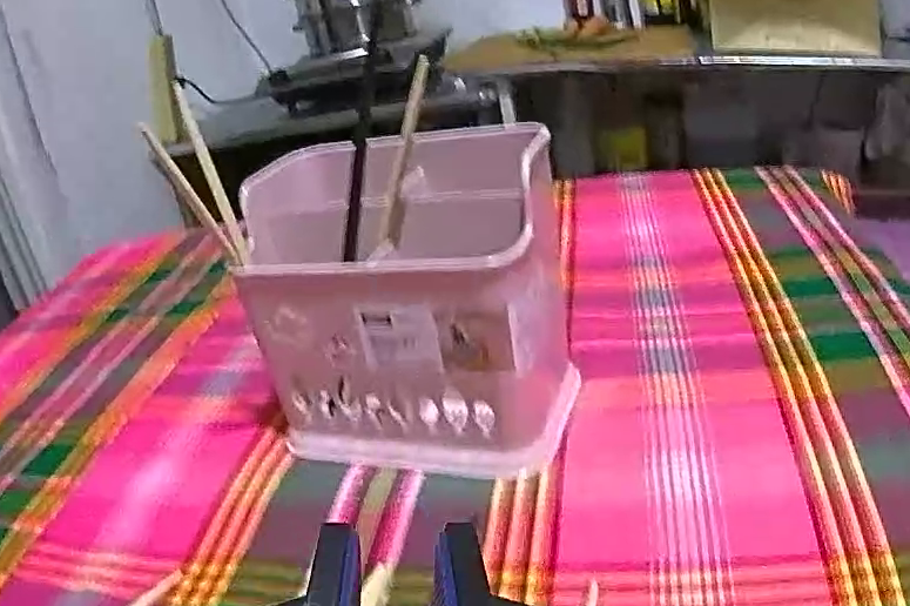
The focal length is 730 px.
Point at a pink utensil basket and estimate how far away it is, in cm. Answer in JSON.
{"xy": [425, 354], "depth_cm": 31.7}
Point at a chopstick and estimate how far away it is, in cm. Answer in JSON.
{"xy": [145, 603], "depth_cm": 31.0}
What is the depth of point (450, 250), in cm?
33.4
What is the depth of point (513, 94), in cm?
119.3
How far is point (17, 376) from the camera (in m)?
0.56
